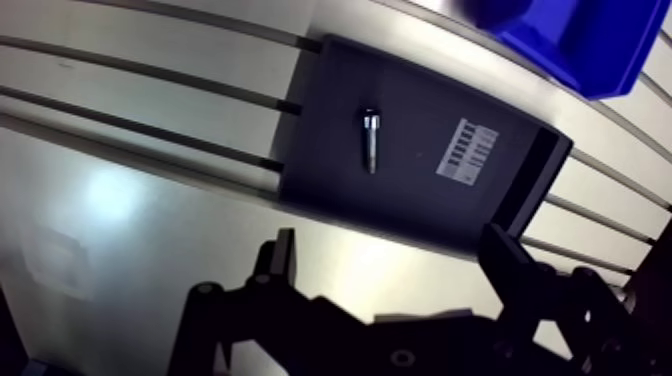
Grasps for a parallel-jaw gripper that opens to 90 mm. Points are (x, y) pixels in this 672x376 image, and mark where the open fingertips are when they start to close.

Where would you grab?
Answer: [[370, 89], [372, 187]]

